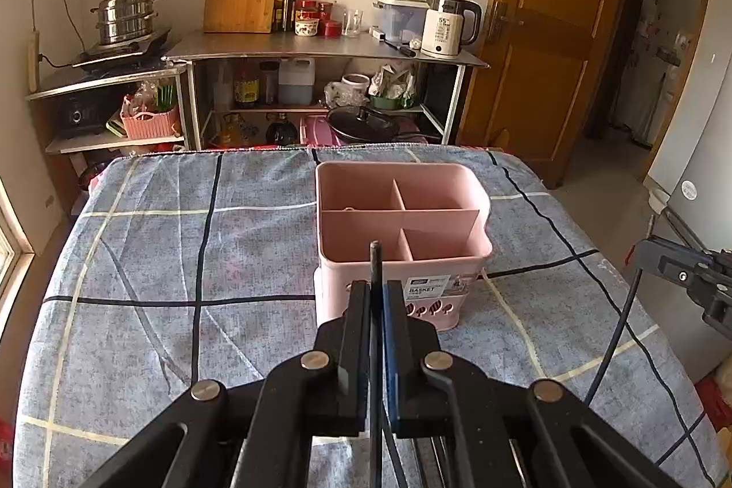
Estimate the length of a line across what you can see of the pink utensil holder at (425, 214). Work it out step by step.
Physical span ~ 15.3 cm
Edges: (318, 246), (491, 246)
Apparent span = 491 - 318 = 173 px
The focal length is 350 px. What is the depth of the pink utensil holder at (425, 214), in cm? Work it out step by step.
Depth = focal length * physical span / apparent span = 350 * 15.3 / 173 = 31.0 cm
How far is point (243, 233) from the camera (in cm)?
41.3
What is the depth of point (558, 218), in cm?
52.7
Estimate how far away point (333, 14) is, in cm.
143.3
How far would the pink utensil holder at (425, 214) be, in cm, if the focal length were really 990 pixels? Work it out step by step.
Depth = focal length * physical span / apparent span = 990 * 15.3 / 173 = 87.6 cm
